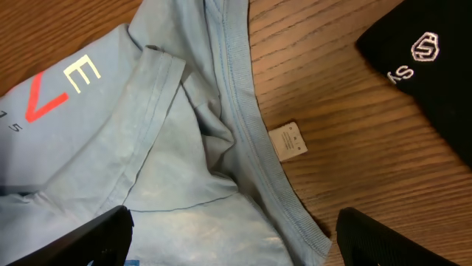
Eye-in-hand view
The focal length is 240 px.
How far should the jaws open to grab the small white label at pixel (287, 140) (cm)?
2.4 centimetres

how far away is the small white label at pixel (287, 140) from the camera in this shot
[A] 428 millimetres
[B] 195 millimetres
[B] 195 millimetres

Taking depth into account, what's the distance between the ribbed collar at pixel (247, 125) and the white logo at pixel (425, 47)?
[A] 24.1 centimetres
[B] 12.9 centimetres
[B] 12.9 centimetres

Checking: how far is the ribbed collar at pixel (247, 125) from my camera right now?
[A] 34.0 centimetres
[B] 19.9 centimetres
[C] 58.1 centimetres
[B] 19.9 centimetres

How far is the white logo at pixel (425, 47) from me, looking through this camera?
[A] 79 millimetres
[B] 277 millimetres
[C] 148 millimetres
[C] 148 millimetres

